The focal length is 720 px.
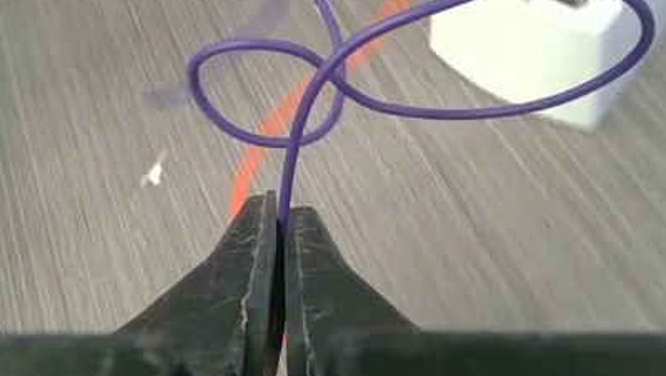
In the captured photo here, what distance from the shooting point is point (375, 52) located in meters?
0.375

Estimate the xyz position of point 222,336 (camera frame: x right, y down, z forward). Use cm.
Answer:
(-1.2, 1.6, 7.9)

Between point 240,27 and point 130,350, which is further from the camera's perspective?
point 240,27

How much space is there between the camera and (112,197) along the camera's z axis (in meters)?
0.370

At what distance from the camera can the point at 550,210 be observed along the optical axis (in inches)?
12.62

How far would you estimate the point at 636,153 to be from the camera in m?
0.323

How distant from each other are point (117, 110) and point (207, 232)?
0.322ft

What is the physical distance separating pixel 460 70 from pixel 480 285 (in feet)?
0.351

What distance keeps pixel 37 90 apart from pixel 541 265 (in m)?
0.295

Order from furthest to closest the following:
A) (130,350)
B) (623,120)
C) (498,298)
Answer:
(623,120) > (498,298) > (130,350)

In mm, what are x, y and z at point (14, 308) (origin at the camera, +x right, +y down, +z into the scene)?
(-158, 60, 353)

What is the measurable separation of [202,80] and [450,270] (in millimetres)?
171

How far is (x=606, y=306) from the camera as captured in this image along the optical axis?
0.981 ft

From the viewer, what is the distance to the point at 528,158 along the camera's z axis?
0.333 m

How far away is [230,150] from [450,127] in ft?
0.363

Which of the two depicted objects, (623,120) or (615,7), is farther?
(623,120)

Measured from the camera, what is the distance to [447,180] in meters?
0.337

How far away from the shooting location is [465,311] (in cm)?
30.9

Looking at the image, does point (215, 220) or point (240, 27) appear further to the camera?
point (240, 27)

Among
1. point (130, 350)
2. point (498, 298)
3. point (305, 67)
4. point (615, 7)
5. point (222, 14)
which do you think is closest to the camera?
point (130, 350)

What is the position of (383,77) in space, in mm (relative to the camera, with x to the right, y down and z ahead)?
(25, -57, 368)

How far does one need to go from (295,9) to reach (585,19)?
6.71 inches

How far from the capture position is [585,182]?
323mm
